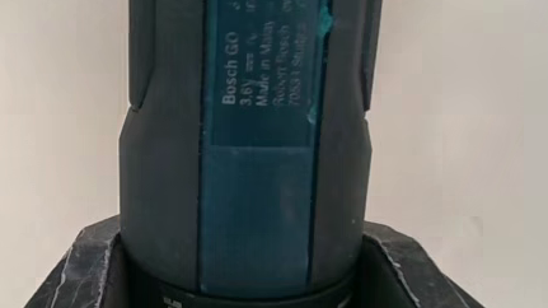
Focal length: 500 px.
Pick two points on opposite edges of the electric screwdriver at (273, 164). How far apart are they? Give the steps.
True size ~ 3.5 cm
Edge pixels: (121, 160), (367, 168)
Size in the image = sqrt((367 - 121)**2 + (168 - 160)**2) = 246 px
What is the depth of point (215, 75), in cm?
6.2
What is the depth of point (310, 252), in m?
0.069
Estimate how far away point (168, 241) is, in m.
0.070
